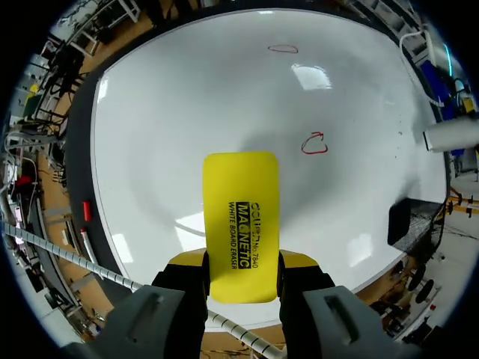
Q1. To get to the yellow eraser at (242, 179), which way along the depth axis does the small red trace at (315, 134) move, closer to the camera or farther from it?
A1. closer

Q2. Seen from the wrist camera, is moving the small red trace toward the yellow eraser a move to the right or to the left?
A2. left

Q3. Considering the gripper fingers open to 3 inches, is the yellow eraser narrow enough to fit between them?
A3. yes

